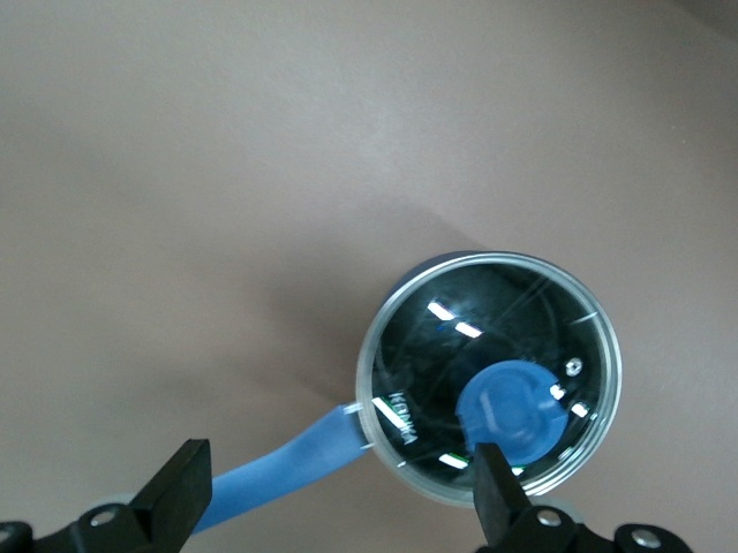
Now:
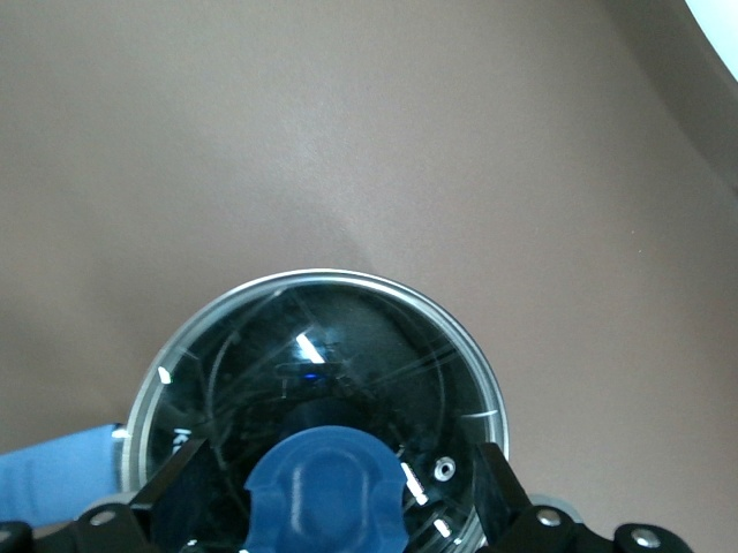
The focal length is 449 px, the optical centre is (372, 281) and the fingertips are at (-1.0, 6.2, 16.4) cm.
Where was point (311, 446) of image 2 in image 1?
[488, 378]
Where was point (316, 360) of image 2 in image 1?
[460, 321]
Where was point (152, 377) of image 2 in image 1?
[363, 366]
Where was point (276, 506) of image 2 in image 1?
[478, 419]
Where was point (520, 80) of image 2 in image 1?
[536, 37]
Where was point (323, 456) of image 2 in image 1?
[496, 382]
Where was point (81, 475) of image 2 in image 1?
[338, 439]
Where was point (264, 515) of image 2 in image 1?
[473, 426]
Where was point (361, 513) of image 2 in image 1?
[531, 408]
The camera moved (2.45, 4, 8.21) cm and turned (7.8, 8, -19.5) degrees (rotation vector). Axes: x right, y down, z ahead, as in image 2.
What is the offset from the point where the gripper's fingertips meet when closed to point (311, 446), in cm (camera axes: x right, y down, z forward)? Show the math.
In image 1: (488, 378)
Lens distortion: small
Corrected for the turn = (488, 378) rotated by (-7.8, -8, 19.5) degrees = (378, 464)
Parallax in x = 378 - 311 = 67 px
Pixels from centre = 378 - 372 = 6 px
Depth = (focal length * move right - pixels from centre * move ahead) / parallax = (449 * 2.45 - 6 * 8.21) / 67 = (1100.05 - 49.26) / 67 = 1050.79 / 67 = 15.7 cm
Right of the camera = (x - centre x) * depth / focal length = (311 - 372) * 15.7 / 449 = -2.1 cm
Down from the camera = (y - centre y) * depth / focal length = (446 - 281) * 15.7 / 449 = 5.8 cm
Offset = (right, down, depth) - fingertips = (-2.1, 5.8, 15.7) - (-1.0, 6.2, 16.4) = (-1.1, -0.4, -0.7) cm
Between the fingers? yes
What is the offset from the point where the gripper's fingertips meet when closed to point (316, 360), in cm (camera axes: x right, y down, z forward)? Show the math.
In image 1: (460, 321)
Lens distortion: small
Corrected for the turn = (460, 321) rotated by (-7.8, -8, 19.5) degrees = (370, 399)
Parallax in x = 370 - 316 = 54 px
Pixels from centre = 370 - 372 = -2 px
Depth = (focal length * move right - pixels from centre * move ahead) / parallax = (449 * 2.45 - (-2) * 8.21) / 54 = (1100.05 - (-16.42)) / 54 = 1116.47 / 54 = 20.7 cm
Right of the camera = (x - centre x) * depth / focal length = (316 - 372) * 20.7 / 449 = -2.6 cm
Down from the camera = (y - centre y) * depth / focal length = (360 - 281) * 20.7 / 449 = 3.6 cm
Offset = (right, down, depth) - fingertips = (-2.6, 3.6, 20.7) - (-1.0, 6.2, 16.4) = (-1.6, -2.6, 4.3) cm
Between the fingers? no
